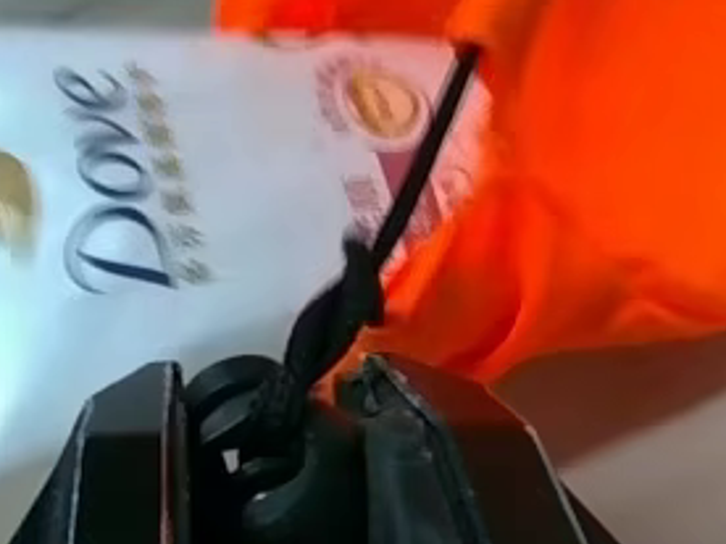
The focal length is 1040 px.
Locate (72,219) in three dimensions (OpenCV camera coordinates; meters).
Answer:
(-0.034, -0.006, 0.121)

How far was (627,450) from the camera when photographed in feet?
0.602

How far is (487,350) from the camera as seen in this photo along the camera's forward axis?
0.149 metres

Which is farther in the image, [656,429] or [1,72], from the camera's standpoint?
[656,429]

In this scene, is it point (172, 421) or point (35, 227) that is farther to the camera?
point (35, 227)

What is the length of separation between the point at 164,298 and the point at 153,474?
48mm

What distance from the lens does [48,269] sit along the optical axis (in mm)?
118

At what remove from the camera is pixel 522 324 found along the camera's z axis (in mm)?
148

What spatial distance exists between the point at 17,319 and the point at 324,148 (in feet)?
0.151

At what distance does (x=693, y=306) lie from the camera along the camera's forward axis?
165 millimetres

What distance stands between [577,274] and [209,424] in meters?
0.076

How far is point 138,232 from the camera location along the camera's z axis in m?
0.122

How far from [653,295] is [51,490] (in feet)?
0.352

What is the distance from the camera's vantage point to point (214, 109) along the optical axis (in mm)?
135

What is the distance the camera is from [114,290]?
11.8 cm

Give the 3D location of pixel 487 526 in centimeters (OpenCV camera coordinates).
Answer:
(0.8, 1.7, 7.0)

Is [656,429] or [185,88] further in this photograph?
[656,429]
